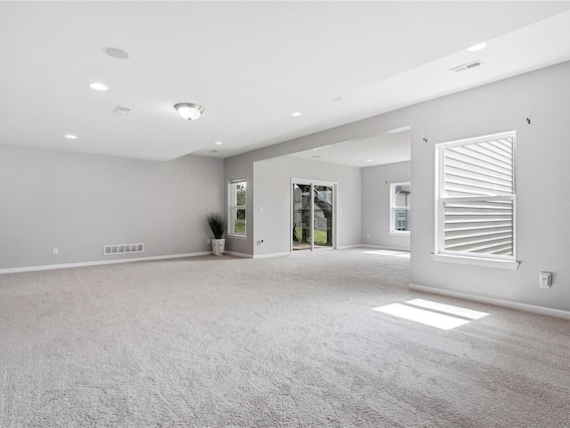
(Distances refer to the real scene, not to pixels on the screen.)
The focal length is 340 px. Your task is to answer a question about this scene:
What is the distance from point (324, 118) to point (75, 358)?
165 inches

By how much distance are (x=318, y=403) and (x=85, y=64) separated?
298 cm

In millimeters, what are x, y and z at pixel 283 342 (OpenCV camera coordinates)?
(-12, 1044, 2774)

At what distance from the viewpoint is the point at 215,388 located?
205cm

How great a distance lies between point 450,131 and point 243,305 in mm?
3281

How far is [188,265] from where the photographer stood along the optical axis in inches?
265

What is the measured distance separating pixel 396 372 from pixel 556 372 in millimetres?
1048

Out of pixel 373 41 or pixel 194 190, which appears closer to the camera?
pixel 373 41

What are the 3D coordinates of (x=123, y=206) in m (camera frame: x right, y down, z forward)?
(-3.44, -0.16, 7.30)

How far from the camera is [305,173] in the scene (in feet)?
29.6

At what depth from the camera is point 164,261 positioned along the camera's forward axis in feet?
24.0

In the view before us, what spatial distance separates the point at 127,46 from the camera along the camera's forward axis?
2420mm

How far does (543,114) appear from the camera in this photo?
345 cm

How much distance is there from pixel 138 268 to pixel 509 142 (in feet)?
20.2

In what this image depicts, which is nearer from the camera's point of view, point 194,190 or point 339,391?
point 339,391

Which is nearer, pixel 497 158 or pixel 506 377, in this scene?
pixel 506 377

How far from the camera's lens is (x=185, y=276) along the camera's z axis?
5.61 m

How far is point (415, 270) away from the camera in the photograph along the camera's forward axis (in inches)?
180

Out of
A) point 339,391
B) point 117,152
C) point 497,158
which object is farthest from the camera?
point 117,152

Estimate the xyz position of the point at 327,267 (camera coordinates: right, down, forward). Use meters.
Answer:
(0.82, 1.03, 6.51)

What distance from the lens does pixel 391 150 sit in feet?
25.2

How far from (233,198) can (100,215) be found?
306cm

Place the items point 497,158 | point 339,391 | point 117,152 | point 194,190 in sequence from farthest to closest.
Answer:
point 194,190
point 117,152
point 497,158
point 339,391
